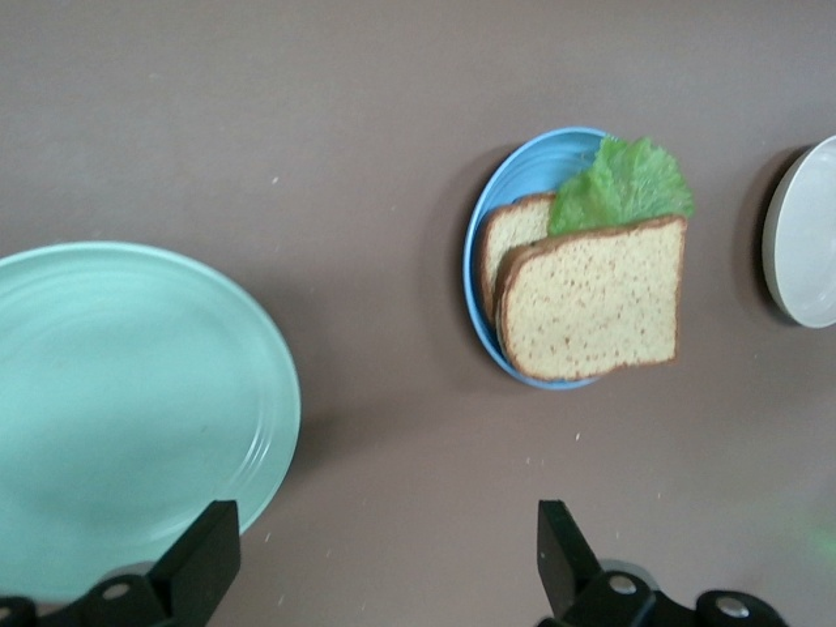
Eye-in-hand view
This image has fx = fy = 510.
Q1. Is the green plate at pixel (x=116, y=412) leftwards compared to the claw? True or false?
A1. true

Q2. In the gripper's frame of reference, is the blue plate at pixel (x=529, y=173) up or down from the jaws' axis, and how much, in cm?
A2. 15.2 cm up

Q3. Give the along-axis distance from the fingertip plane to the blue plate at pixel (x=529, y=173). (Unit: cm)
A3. 22.6 cm

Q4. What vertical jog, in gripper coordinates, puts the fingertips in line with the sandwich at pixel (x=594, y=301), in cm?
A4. 5.7 cm up

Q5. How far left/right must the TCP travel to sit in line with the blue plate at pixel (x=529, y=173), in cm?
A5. 9.0 cm right

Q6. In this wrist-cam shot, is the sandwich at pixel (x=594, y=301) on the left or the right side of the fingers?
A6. right

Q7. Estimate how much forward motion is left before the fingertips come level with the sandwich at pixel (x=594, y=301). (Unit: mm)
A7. 206 mm

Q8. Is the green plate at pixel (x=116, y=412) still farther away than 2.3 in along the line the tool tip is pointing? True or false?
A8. true

